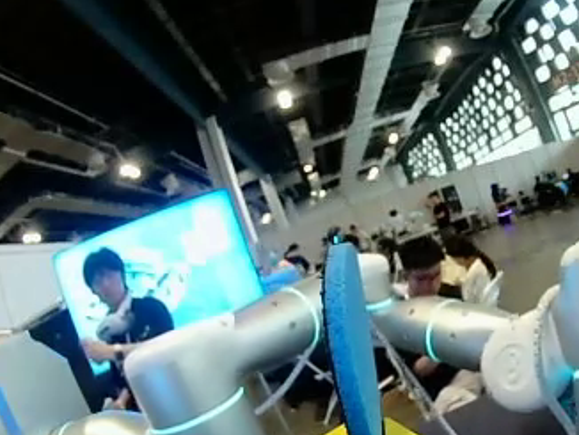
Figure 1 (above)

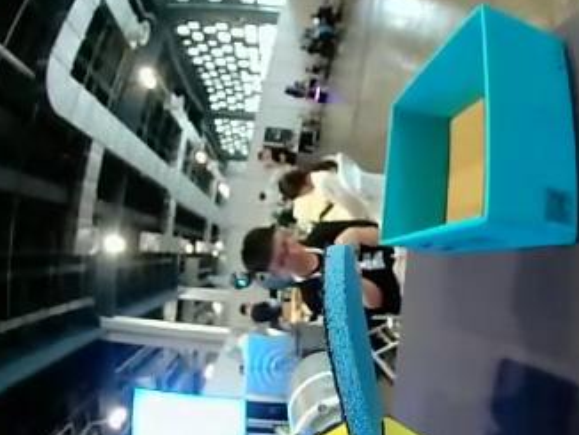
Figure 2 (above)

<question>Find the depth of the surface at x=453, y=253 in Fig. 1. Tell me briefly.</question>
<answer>Its depth is about 7.6 feet.</answer>
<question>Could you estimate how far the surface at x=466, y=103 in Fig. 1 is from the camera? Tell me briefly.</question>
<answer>About 25.8 feet from the camera.</answer>
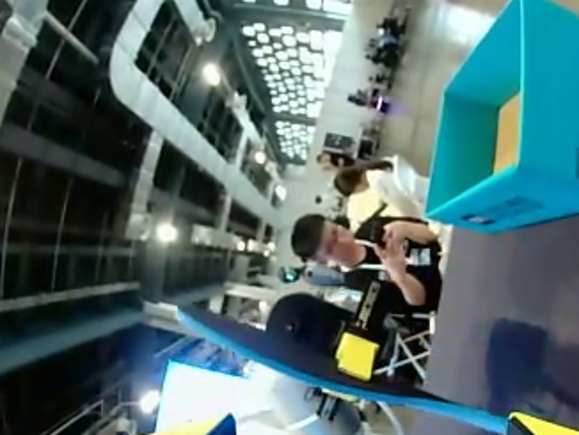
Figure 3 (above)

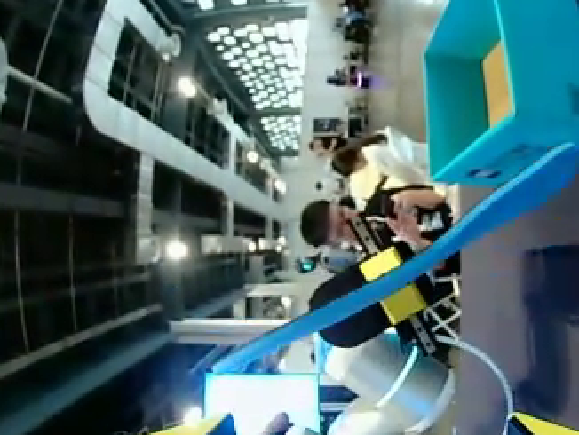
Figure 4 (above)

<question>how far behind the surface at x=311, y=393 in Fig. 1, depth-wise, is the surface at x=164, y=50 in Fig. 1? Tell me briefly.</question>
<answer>7.8 feet.</answer>
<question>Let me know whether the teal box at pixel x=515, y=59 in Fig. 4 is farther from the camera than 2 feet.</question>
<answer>No</answer>
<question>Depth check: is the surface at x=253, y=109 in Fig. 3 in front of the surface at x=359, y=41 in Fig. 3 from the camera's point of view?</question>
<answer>No</answer>
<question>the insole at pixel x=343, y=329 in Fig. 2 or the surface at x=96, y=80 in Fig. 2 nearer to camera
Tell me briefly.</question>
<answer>The insole at pixel x=343, y=329 in Fig. 2, it seems.</answer>
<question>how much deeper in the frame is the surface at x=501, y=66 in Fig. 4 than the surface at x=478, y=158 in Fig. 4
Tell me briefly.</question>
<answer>Something like 0.4 feet.</answer>
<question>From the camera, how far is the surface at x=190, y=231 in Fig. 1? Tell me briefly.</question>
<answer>Roughly 6.4 feet from the viewpoint.</answer>
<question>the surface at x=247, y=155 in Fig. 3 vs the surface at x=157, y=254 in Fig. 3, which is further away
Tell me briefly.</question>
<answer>The surface at x=247, y=155 in Fig. 3 is the more distant one.</answer>
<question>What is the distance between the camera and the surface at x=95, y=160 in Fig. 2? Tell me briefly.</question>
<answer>Somewhere near 20.3 feet.</answer>
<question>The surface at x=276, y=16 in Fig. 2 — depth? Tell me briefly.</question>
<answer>23.2 feet from the camera.</answer>
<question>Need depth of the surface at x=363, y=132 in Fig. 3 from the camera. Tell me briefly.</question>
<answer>The depth is 24.9 feet.</answer>
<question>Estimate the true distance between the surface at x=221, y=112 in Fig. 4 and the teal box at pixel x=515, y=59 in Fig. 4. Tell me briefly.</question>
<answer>Best guess: 28.5 feet.</answer>
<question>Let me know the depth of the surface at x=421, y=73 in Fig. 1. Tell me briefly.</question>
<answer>25.2 feet.</answer>
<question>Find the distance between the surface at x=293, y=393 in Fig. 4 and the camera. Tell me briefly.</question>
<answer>Close to 6.0 feet.</answer>
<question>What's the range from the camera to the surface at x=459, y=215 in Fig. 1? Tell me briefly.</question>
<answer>Close to 24.0 feet.</answer>
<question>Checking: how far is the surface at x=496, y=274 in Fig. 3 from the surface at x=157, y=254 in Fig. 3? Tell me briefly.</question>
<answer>Approximately 24.5 feet.</answer>
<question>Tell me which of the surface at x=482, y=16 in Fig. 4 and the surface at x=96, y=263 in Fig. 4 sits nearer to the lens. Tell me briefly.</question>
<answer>The surface at x=482, y=16 in Fig. 4 is in front.</answer>
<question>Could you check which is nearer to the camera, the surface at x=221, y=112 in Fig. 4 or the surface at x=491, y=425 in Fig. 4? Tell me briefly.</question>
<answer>The surface at x=491, y=425 in Fig. 4, by the look of it.</answer>
